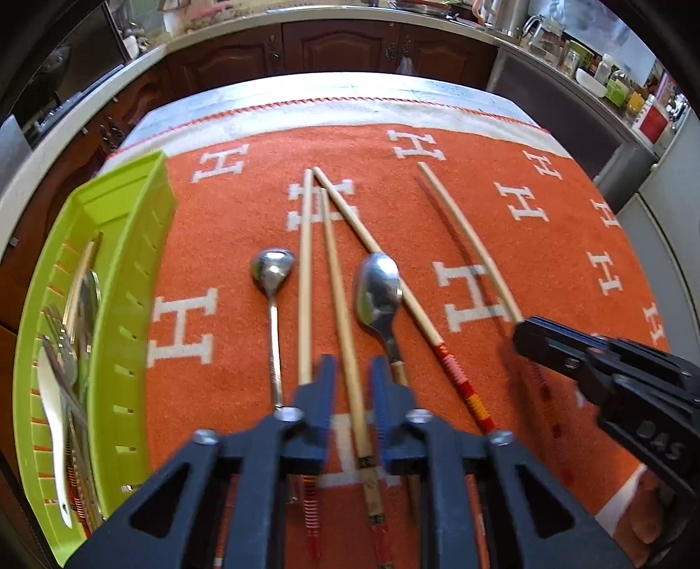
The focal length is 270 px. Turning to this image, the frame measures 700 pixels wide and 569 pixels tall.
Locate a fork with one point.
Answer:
(68, 365)

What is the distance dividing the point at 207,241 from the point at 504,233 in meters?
0.208

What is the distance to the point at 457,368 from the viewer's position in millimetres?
125

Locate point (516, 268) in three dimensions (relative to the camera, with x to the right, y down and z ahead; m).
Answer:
(0.115, -0.020, 0.159)

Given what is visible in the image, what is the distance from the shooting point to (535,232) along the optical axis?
6.91 inches

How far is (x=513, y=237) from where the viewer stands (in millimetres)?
170

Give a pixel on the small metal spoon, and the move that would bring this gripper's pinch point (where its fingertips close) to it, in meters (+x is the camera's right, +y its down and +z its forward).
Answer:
[271,267], offset (-0.042, -0.051, 0.013)

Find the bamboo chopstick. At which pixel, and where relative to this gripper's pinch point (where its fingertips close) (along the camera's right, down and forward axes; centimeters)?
(336, 280), offset (-0.6, -4.4, 1.4)

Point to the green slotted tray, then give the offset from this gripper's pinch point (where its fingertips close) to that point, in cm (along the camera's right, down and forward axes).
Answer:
[131, 280], offset (-11.8, -4.4, -2.0)

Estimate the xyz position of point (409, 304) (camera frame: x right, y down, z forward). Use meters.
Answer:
(0.032, 0.004, 0.140)

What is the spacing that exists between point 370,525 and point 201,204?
0.742ft

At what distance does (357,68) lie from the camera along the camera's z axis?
619mm

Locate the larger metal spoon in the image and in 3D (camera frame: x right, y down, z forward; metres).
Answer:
(379, 284), at (0.015, -0.007, 0.135)

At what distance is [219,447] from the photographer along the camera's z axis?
6.2cm

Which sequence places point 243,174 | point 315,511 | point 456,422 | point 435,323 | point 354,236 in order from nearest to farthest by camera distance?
1. point 315,511
2. point 456,422
3. point 435,323
4. point 354,236
5. point 243,174

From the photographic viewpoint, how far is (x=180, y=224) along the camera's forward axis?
162 mm

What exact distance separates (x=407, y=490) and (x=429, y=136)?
278 mm

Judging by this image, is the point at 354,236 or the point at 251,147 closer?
the point at 354,236

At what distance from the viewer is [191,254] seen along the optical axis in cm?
15.1

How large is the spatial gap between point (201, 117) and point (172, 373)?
290mm

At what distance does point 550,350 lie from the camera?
10.1 cm

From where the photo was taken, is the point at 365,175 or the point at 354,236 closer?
the point at 354,236

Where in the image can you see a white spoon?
[54, 429]
